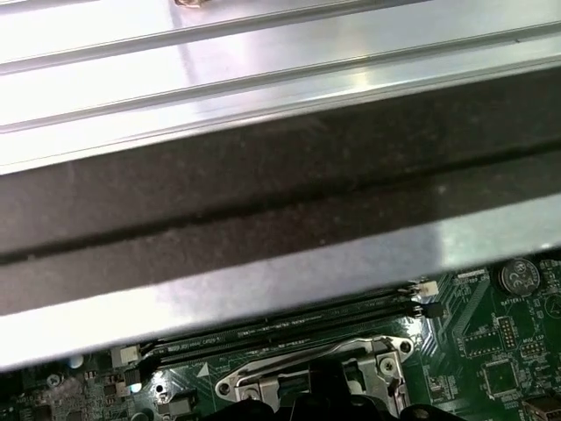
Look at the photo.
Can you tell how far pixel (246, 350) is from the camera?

7.4 in

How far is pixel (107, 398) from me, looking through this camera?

7.2 in

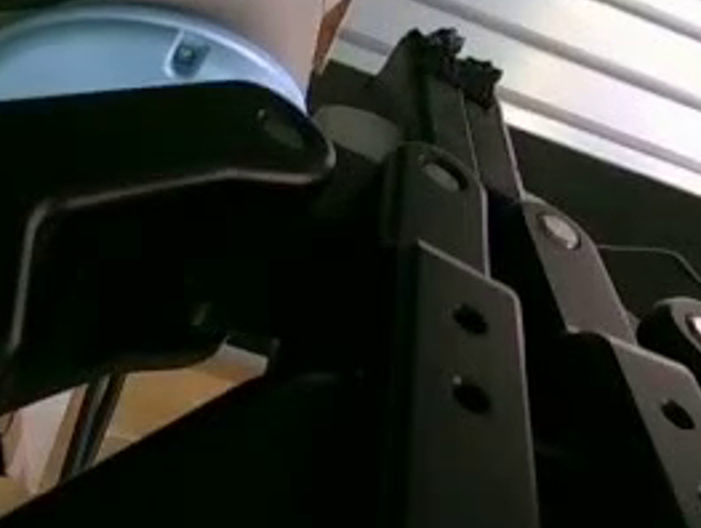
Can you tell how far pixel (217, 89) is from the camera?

4.5 in

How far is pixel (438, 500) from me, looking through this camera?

2.9 in

